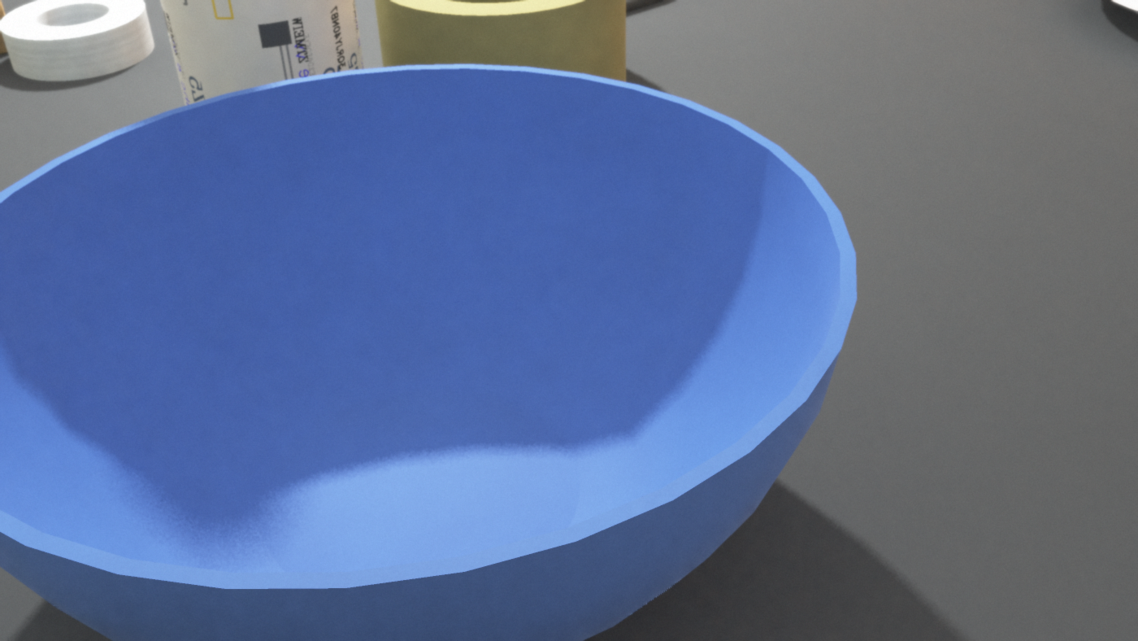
Of the point at column 868, row 529 and the point at column 603, row 286, which is a longer way from the camera? Answer in a sentence. From the camera's viewpoint, the farther of the point at column 868, row 529 and the point at column 603, row 286 is the point at column 603, row 286.
Camera-to-point at column 743, row 313 range (mm)? No need to be exact. Answer in a sentence. In this image, the depth of the point at column 743, row 313 is roughly 270 mm.
Is the bowl at column 405, row 356 set back farther from the camera than the point at column 660, row 601? yes
For this image, determine the depth of the point at column 365, row 528. Use mm. No need to be exact. Answer in a sentence. Seen from the camera, the point at column 365, row 528 lies at a depth of 263 mm.
Tell me how far into the scene the point at column 500, row 404 sits, measured from the camera. Use mm. No need to be exact. Answer in a sentence. The camera depth at the point at column 500, row 404 is 299 mm.
